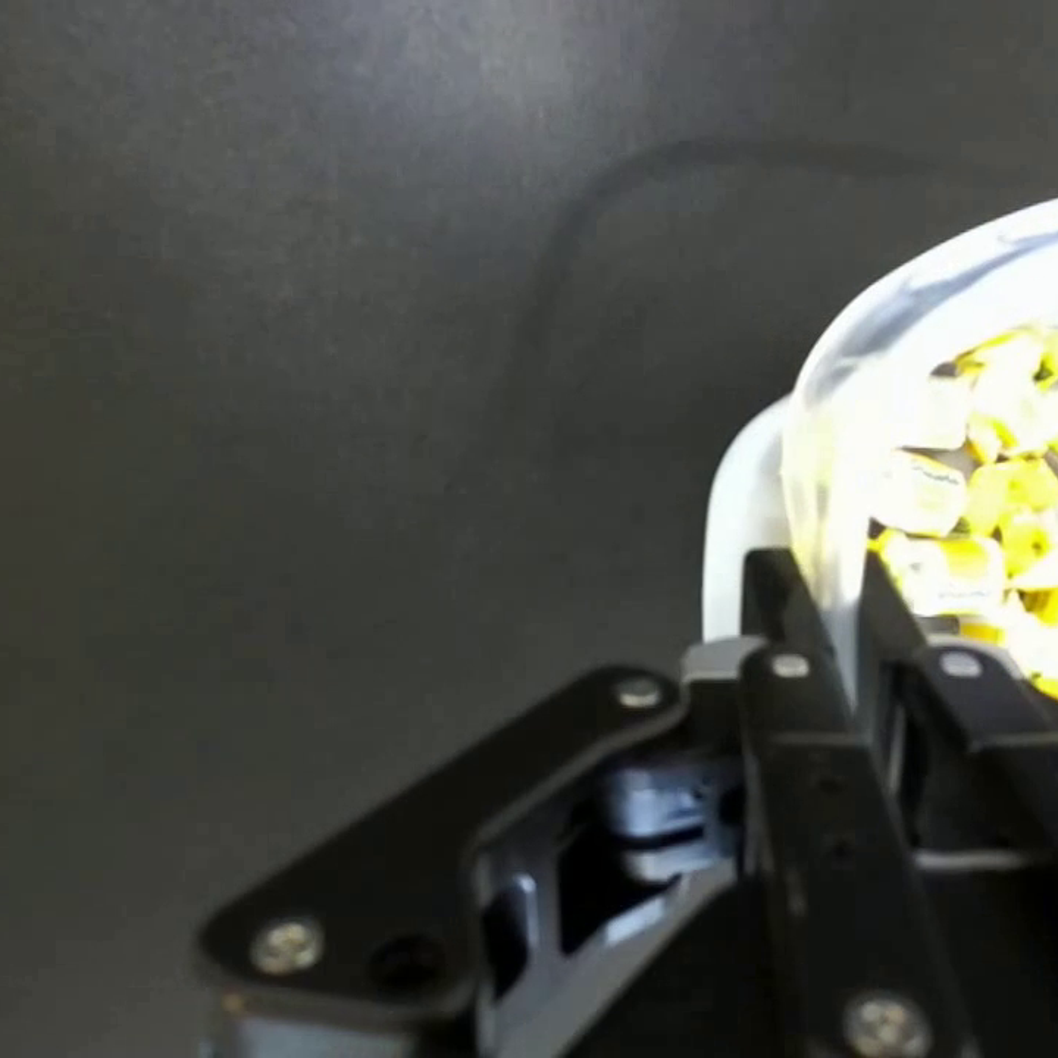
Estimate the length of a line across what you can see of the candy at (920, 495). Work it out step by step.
Physical span ~ 1.5 cm
Endpoints: (912, 532), (931, 455)
Span in the image = sqrt((931 - 912)**2 + (532 - 455)**2) = 79 px
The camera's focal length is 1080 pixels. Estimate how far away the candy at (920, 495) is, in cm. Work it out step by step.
Depth = focal length * physical span / span in the image = 1080 * 1.5 / 79 = 20.5 cm
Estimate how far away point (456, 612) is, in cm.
27.0
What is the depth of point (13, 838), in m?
0.274
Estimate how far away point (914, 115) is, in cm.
25.5
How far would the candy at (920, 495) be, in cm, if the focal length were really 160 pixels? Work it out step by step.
Depth = focal length * physical span / span in the image = 160 * 1.5 / 79 = 3.0 cm
